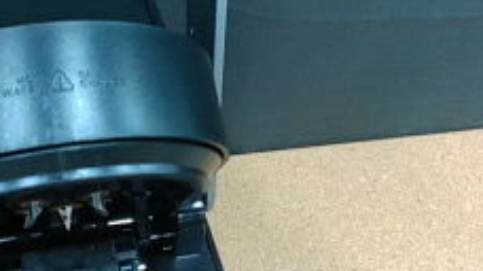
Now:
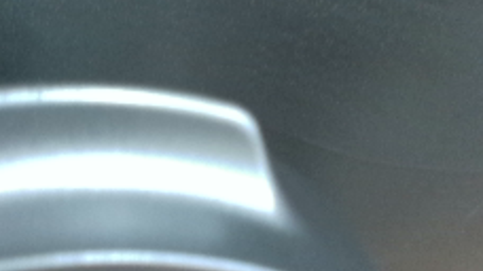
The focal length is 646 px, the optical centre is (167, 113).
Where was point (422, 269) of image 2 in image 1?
[328, 127]
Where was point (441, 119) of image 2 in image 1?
out of view
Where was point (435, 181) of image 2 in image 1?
[320, 32]
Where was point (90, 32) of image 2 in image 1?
out of view
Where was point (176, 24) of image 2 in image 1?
out of view
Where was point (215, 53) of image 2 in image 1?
out of view
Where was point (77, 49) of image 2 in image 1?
out of view
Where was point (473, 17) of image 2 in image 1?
out of view
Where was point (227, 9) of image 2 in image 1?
out of view
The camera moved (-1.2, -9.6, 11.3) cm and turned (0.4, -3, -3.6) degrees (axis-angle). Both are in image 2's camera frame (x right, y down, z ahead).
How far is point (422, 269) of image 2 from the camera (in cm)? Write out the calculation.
Match in image 1: (328, 127)
Lens distortion: small
With the camera's turn undone = (328, 127) rotated by (-0.4, 3, 3.6) degrees = (363, 143)
Disparity in y = 143 − 269 = -126 px
Pixels from centre = 143 − 113 = 30 px
Depth = (focal length × move down − pixels from centre × move ahead) ÷ disparity = (646 × (-9.6) − 30 × 11.3) ÷ (-126) = (-6201.6 − 339) ÷ (-126) = -6540.6 ÷ (-126) = 51.9 cm
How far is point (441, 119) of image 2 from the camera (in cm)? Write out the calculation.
Match in image 1: out of view, so can't triangulate
Depth ≈ 36.5 cm
